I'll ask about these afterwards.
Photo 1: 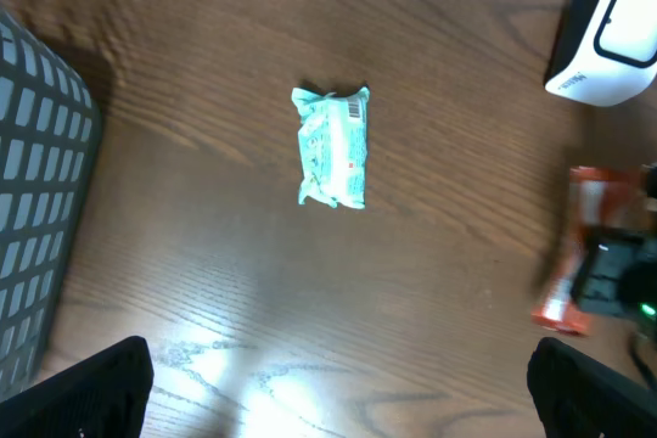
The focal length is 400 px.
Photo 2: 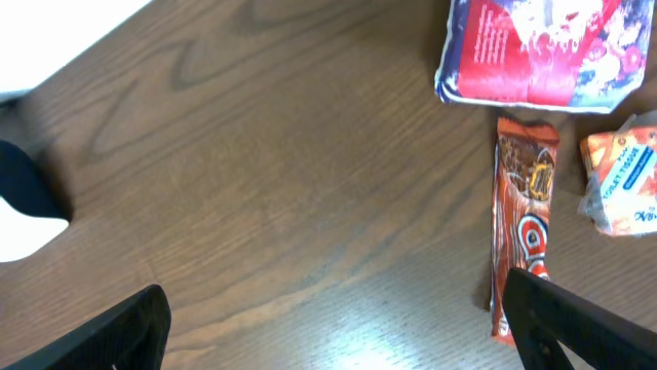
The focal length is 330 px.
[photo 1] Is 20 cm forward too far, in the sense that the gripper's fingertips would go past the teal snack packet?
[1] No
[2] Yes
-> [1] No
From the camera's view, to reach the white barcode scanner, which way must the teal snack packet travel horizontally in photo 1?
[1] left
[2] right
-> [2] right
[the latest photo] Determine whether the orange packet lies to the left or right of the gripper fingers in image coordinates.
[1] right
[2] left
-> [1] right
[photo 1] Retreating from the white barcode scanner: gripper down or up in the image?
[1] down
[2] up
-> [1] down
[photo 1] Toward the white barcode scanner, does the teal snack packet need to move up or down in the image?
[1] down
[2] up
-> [2] up
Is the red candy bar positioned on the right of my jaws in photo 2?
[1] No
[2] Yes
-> [2] Yes
